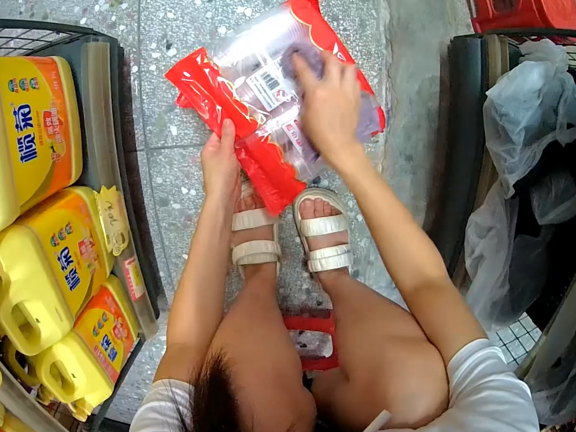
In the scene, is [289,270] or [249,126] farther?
[289,270]

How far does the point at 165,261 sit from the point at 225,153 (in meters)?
0.38

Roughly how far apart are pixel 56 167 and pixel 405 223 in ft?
1.57

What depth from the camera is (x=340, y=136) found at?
34.0 cm

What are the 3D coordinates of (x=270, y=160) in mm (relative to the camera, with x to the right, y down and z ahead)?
(-26, -83, 423)

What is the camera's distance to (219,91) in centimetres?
37.4

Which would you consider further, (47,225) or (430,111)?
(430,111)

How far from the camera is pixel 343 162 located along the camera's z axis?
0.35 meters

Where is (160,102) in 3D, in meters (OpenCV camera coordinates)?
(-0.247, -0.222, 0.484)

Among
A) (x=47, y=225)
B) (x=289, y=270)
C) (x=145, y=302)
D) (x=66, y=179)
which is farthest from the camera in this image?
(x=289, y=270)

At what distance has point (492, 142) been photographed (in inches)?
14.78

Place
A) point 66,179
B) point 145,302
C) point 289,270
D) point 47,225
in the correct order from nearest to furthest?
point 47,225 < point 66,179 < point 145,302 < point 289,270

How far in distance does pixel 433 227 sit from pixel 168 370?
627 mm

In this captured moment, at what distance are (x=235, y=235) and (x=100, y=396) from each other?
1.389ft

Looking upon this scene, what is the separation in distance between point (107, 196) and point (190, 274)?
8.14 inches

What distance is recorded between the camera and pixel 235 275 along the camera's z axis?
0.68 metres

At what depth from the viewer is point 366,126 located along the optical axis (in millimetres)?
410

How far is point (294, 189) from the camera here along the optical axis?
44.9 centimetres

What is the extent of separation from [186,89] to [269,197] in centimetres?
22.0

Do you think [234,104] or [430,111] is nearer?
[234,104]

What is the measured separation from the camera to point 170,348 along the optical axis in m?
0.31

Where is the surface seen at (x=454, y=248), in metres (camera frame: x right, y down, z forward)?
(0.375, 0.076, 0.553)

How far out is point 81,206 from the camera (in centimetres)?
35.1
